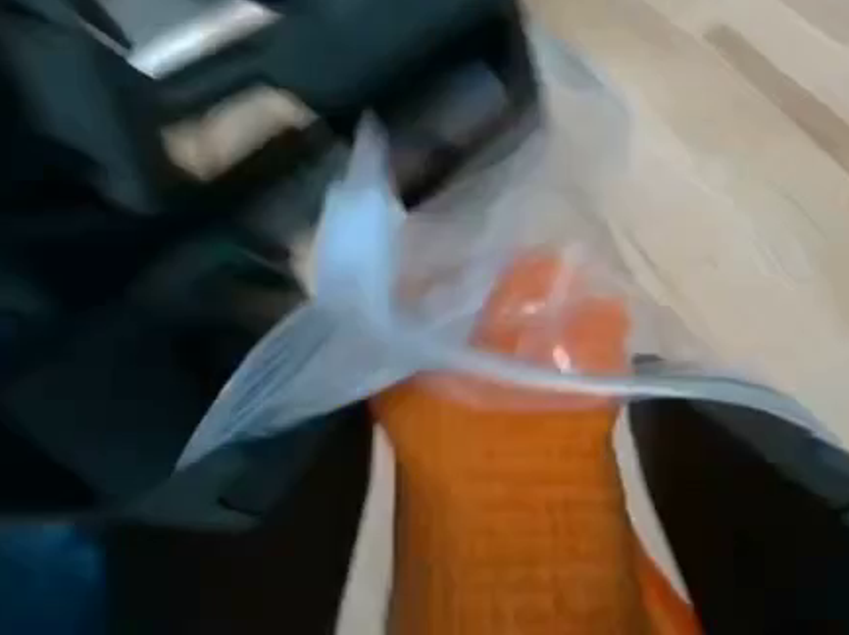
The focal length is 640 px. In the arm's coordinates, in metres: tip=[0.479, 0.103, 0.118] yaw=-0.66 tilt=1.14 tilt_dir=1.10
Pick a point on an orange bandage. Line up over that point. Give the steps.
Orange bandage: at (499, 469)
Spot straight below the gripper: (510, 389)
Gap right in the picture ≈ 0.001 m
Gap up in the picture ≈ -0.019 m
Picture right, in the arm's axes = (cos(yaw), sin(yaw)) = (cos(-0.66), sin(-0.66)) = (0.790, -0.613)
Picture up, in the arm's axes = (-sin(yaw), cos(yaw)) = (0.613, 0.790)
Move = gap right × picture right + gap up × picture up = 0.001 × (0.790, -0.613) + (-0.019) × (0.613, 0.790) = (-0.011, -0.016) m
Target = tip + move = (0.479, 0.103) + (-0.011, -0.016) = (0.468, 0.087) m
Distance to move = √((-0.011)² + (-0.016)²) = 0.019 m
Lined up before the move (within 0.02 m)? 0.019 < 0.02, so yes
